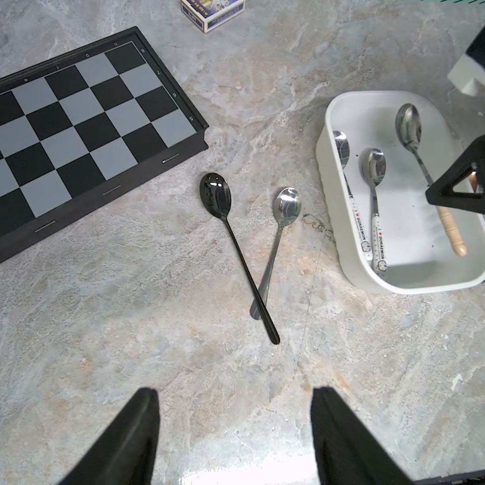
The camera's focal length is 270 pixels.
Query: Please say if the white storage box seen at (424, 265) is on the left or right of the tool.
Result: right
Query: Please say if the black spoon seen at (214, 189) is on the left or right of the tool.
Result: left
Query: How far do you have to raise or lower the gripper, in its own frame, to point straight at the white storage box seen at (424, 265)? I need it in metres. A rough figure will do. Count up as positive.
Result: -0.09
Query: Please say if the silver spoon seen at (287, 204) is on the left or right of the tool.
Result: right
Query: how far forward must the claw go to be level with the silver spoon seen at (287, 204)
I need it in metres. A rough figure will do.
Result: 0.26
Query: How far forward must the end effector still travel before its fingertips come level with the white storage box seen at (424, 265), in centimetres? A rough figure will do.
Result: 24
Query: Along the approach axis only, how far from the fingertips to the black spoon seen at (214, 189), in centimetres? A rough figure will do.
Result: 26
